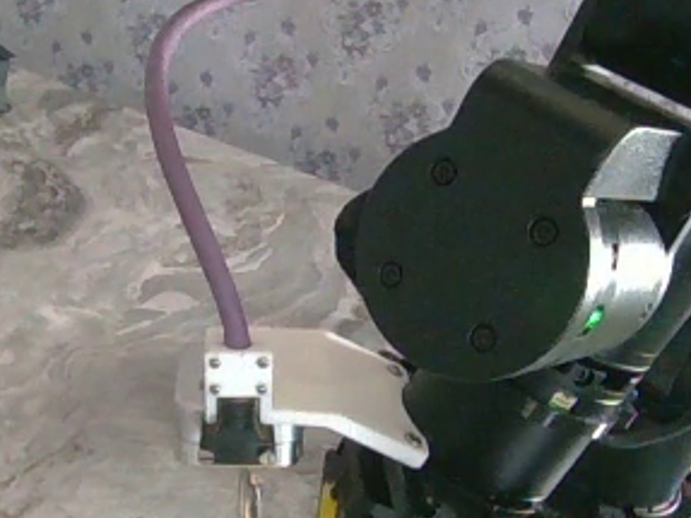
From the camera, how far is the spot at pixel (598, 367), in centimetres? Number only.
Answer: 28.1
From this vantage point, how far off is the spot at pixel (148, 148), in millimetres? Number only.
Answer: 687
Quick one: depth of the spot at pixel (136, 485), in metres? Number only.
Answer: 0.404
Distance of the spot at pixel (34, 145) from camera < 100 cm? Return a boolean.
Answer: True
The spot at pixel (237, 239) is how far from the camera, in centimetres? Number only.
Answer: 61.3
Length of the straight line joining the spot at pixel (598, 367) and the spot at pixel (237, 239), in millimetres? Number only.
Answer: 364
